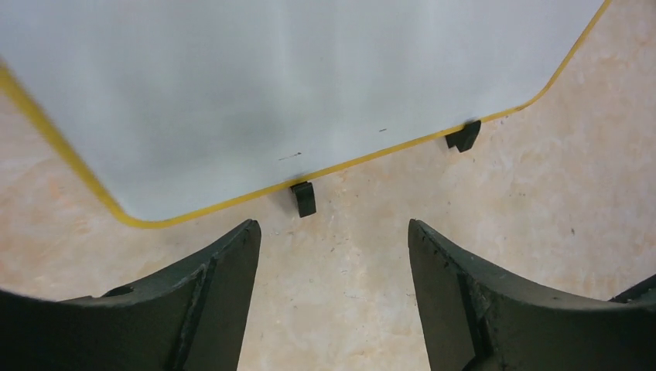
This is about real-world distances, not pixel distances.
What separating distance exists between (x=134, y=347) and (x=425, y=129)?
0.235 m

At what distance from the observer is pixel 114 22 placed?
11.8cm

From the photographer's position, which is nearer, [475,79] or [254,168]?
[254,168]

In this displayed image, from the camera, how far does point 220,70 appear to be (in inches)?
5.89

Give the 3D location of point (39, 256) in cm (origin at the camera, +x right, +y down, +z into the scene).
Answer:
(-18.1, 4.4, 20.4)

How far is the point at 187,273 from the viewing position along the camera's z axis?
0.087 meters

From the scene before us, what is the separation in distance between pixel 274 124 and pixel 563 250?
1.079 ft

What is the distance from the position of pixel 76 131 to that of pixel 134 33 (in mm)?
53

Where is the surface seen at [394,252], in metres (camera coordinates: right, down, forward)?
(0.051, 0.056, 0.281)

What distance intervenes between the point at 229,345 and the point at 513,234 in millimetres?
302

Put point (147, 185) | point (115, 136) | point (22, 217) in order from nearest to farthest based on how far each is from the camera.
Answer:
point (115, 136)
point (147, 185)
point (22, 217)

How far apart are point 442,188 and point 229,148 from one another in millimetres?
196

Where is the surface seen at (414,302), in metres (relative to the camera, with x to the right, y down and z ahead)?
(0.068, 0.099, 0.283)

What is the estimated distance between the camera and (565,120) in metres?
0.362

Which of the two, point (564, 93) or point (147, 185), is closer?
point (147, 185)

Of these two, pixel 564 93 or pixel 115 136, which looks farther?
pixel 564 93

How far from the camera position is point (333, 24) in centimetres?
15.6

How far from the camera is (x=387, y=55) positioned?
0.185 meters

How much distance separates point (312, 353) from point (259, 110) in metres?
0.185

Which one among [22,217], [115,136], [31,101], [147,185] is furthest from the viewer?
[22,217]

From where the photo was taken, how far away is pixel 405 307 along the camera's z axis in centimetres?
28.0

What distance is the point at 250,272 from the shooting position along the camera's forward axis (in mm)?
129

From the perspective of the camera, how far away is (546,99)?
355 millimetres
